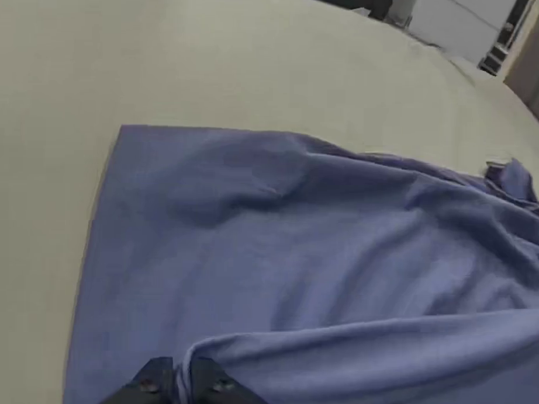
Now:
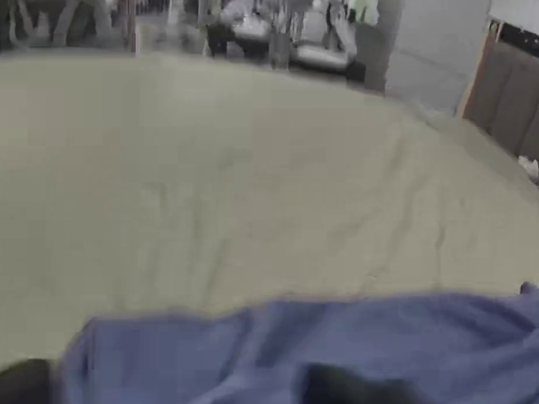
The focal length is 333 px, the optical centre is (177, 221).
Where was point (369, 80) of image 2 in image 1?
[395, 12]
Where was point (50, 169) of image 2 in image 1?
[17, 154]
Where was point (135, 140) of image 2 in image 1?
[138, 102]
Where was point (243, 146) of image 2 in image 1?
[286, 114]
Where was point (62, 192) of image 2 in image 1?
[31, 199]
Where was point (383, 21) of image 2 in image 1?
out of view
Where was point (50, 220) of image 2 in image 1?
[15, 255]
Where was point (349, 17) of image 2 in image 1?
out of view
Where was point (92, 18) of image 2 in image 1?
out of view
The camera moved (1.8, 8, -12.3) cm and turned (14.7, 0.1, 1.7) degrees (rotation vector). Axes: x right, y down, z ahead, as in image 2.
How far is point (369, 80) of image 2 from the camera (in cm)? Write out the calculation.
In image 1: (395, 12)
Lens distortion: too large to triangulate
Depth by eye ≈ 292.1 cm
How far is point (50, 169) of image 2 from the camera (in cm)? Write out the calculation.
In image 1: (17, 154)
Lens distortion: too large to triangulate
Depth by eye ≈ 39.3 cm
